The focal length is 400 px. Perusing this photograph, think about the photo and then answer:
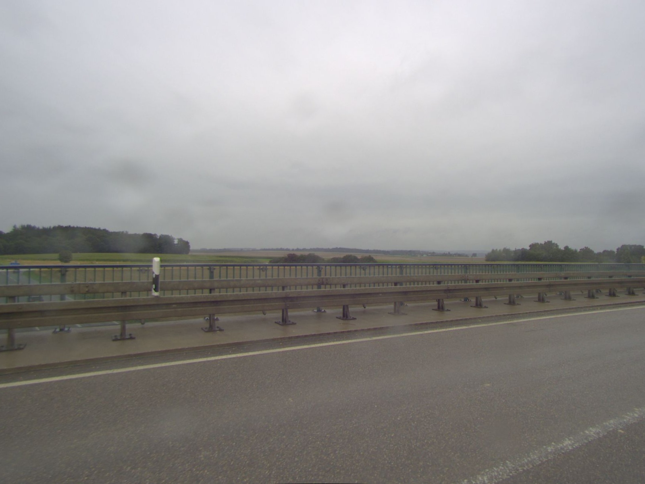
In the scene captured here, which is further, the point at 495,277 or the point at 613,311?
the point at 495,277

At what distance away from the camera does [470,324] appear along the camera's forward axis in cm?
735

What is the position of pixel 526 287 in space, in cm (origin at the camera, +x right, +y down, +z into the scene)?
(544, 116, 1058)

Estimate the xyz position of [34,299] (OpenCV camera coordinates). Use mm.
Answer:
(-3730, 706, 5143)

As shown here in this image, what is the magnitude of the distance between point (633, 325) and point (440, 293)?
12.0 ft

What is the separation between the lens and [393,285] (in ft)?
27.0

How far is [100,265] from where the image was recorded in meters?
6.49

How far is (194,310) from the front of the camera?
6200mm

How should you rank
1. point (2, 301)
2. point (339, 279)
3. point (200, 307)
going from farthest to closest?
1. point (339, 279)
2. point (200, 307)
3. point (2, 301)

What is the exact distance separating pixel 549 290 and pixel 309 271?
875cm

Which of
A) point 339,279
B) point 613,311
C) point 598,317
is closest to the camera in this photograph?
point 339,279

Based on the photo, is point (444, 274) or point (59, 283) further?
point (444, 274)

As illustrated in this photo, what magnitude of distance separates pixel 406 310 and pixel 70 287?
605cm

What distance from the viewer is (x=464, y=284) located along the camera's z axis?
31.1ft

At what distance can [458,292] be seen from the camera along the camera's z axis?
915cm

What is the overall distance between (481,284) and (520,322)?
196cm

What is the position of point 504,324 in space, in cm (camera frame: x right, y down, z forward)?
(343, 149, 748)

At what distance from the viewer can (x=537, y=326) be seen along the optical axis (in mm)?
7329

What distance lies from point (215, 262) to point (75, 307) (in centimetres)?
249

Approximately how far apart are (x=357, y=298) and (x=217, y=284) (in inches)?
106

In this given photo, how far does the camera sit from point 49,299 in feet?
17.2

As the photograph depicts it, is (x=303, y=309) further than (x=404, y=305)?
No

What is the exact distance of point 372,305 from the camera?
354 inches
